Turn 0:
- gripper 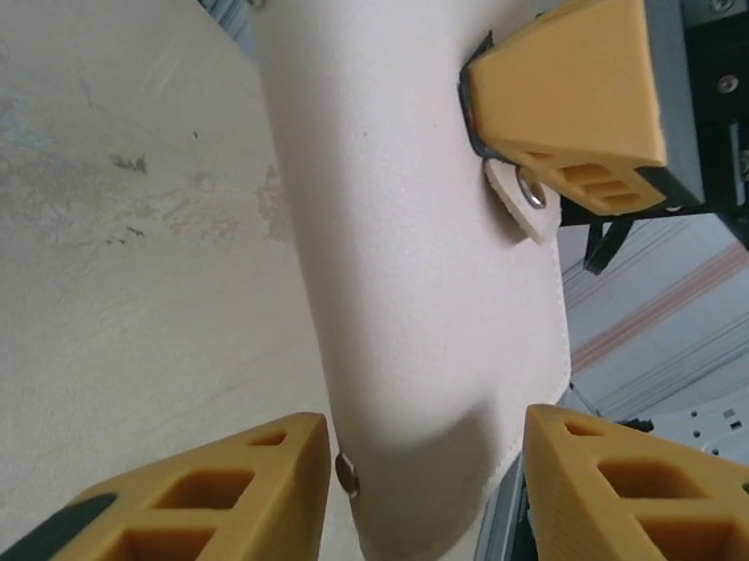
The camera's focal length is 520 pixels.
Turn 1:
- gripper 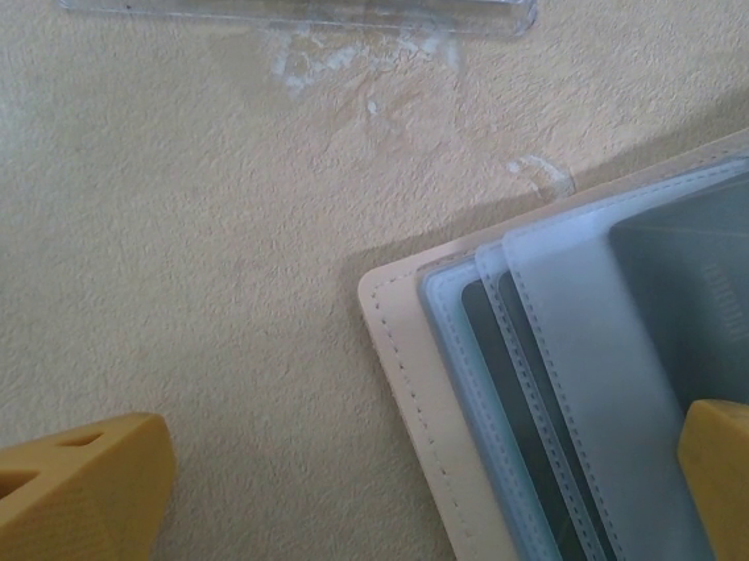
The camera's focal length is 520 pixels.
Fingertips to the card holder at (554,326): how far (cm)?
3.1 centimetres
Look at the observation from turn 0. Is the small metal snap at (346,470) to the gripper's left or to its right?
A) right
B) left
B
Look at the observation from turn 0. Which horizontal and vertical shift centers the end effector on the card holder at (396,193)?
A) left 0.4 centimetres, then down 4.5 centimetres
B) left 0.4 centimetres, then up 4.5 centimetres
B
